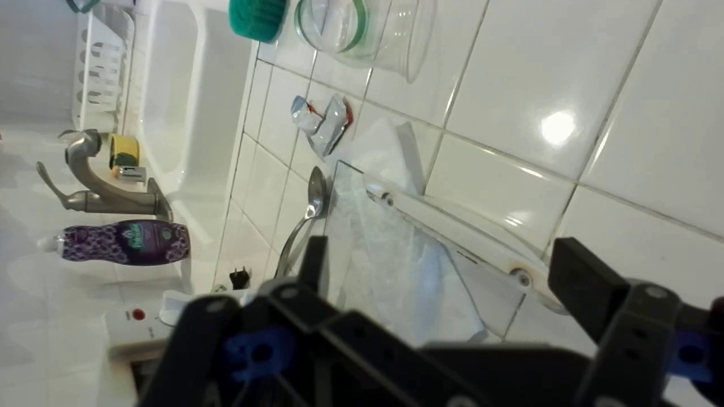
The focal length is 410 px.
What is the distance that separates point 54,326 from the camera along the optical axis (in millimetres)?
654

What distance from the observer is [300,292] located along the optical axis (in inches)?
4.55

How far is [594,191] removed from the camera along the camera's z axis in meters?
0.24

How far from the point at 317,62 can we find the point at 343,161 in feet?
0.52

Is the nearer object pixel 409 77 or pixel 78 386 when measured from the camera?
pixel 409 77

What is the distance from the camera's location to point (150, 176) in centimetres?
115.9

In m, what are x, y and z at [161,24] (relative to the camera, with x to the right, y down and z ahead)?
(-0.593, -0.529, 1.221)

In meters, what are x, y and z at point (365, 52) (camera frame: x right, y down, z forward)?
(0.002, -0.150, 0.409)

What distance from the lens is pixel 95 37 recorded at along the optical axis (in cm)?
149.2

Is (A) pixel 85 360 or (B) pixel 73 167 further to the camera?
(B) pixel 73 167

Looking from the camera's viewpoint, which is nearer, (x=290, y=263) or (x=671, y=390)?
(x=671, y=390)

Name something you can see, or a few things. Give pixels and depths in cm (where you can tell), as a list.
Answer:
- spoon (317, 193): 44.5 cm
- sink (186, 96)

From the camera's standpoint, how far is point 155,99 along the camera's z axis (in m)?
1.28

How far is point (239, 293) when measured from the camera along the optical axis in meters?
0.43

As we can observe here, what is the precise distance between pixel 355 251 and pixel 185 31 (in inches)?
41.27

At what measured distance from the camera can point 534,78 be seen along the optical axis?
269mm

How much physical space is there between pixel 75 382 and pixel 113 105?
4.258ft

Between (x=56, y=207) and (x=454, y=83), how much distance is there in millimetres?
1071
